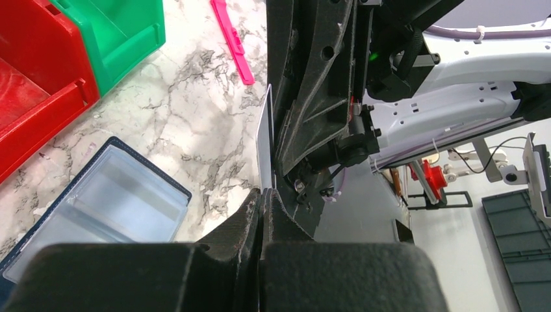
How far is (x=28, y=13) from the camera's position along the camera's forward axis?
7.53 inches

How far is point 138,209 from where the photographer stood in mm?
261

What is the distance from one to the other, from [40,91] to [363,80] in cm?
26.9

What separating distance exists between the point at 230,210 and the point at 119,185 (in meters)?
0.145

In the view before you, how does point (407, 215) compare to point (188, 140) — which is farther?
point (407, 215)

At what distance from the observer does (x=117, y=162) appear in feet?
0.852

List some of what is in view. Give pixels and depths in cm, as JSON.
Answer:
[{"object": "silvery-grey credit card", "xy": [264, 140], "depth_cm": 17.1}]

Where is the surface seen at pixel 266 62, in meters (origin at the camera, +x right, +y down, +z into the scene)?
(-0.024, -0.194, 0.566)

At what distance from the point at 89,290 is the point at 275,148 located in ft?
0.488

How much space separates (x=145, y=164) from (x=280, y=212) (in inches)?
8.85

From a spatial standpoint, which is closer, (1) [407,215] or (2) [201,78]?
(2) [201,78]

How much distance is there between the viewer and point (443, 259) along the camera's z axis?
8.362 feet

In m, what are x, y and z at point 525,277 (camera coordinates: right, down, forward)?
(1.947, 0.928, 2.194)

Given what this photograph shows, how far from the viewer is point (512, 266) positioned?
7.401 feet

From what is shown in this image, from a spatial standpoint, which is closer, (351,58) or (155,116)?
(351,58)

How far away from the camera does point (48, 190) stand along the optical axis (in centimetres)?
22.2

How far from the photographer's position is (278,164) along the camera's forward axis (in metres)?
0.173

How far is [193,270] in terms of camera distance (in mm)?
33
